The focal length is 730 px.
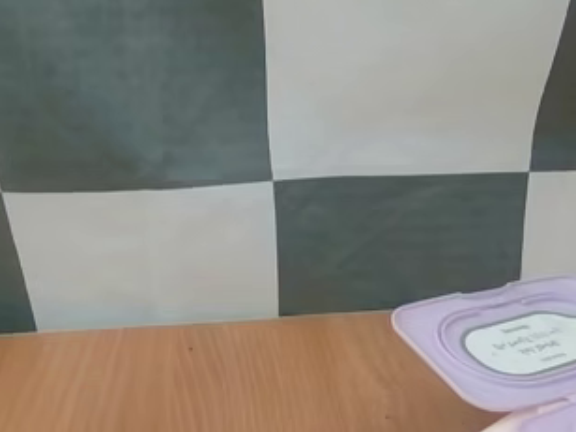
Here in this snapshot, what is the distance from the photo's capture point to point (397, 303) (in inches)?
18.20

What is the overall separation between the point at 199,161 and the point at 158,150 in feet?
0.078

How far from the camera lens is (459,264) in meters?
0.458

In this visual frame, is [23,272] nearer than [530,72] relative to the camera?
No

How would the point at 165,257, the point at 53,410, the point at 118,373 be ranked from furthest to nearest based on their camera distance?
the point at 165,257 → the point at 118,373 → the point at 53,410

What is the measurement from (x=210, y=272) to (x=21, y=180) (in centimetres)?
12.0

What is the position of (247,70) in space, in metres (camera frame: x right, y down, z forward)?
(-0.022, -0.079, 0.412)

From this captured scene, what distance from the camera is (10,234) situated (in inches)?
16.93

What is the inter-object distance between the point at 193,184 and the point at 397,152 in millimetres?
120

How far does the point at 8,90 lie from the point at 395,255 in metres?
0.241

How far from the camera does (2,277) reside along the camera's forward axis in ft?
1.453

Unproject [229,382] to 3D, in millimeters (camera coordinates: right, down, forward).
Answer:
(-32, 92, 393)

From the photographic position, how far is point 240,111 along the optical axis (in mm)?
420

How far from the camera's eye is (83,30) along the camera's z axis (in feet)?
1.294

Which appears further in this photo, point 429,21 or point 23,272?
point 23,272

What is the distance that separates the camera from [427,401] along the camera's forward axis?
1.216 ft

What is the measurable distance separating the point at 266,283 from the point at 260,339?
3.7 centimetres

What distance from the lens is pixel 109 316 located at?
17.93 inches

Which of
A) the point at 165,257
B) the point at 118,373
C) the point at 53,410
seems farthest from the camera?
the point at 165,257

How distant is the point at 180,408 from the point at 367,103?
0.198 meters

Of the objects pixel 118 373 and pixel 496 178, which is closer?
pixel 118 373

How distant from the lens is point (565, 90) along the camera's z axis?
41.1 centimetres

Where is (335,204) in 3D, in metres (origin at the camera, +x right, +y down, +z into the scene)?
(0.029, -0.006, 0.443)
